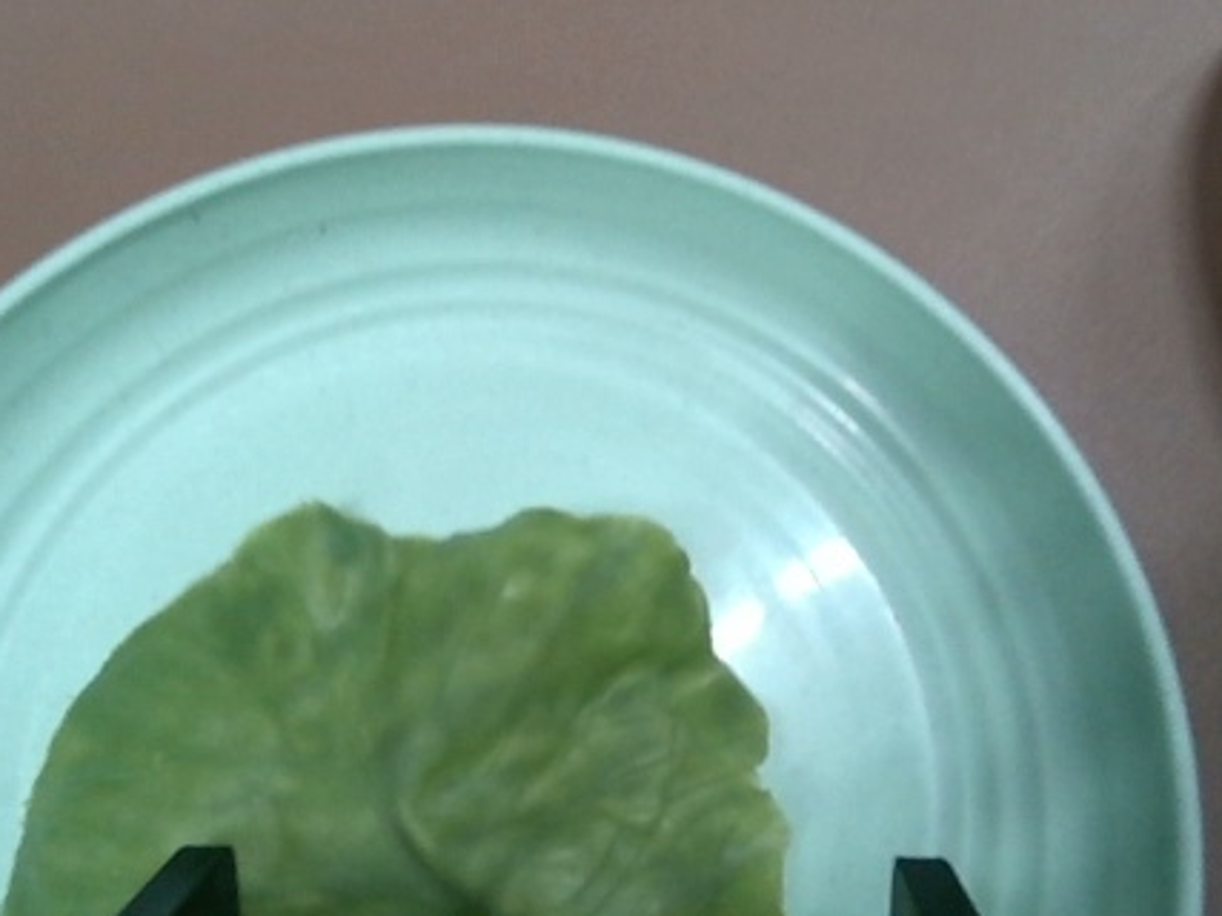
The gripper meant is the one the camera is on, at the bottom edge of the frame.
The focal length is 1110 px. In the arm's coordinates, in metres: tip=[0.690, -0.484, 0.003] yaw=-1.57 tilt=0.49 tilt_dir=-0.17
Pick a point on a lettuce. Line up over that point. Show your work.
Lettuce: at (424, 880)
Spot straight below the gripper: (566, 909)
Gap right in the picture ≈ -0.020 m
Gap up in the picture ≈ 0.004 m
Picture right, in the arm's axes = (cos(yaw), sin(yaw)) = (cos(-1.57), sin(-1.57)) = (0.001, -1.000)
Picture up, in the arm's axes = (-sin(yaw), cos(yaw)) = (1.000, 0.001)
Move = gap right · picture right + gap up · picture up = -0.020 · (0.001, -1.000) + 0.004 · (1.000, 0.001) = (0.004, 0.020) m
Target = tip + move = (0.690, -0.484) + (0.004, 0.020) = (0.694, -0.464) m
Distance to move = √(0.004² + 0.020²) = 0.02040 m
Lined up before moving (within 0.02 m)? 0.02040 ≥ 0.02, so no
